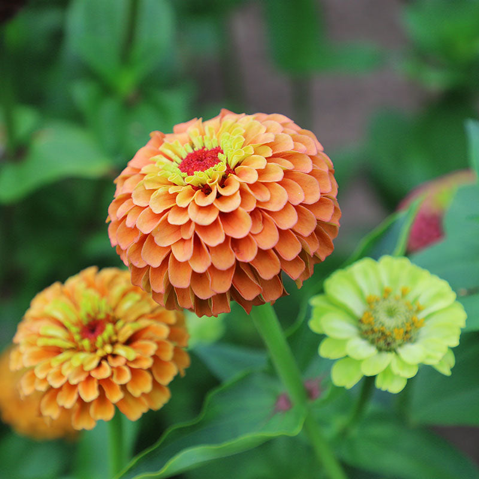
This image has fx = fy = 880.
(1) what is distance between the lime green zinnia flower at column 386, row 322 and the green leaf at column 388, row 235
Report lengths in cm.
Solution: 6 centimeters
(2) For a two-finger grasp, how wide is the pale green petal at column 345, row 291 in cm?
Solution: 1 centimeter
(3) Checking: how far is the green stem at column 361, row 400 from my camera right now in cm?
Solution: 31 centimeters
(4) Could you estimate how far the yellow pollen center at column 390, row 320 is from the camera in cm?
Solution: 29 centimeters
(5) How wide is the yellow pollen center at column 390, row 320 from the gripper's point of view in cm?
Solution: 2 centimeters
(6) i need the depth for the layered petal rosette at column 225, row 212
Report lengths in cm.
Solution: 26 centimeters
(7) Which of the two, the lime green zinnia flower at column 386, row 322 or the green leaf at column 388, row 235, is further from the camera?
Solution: the green leaf
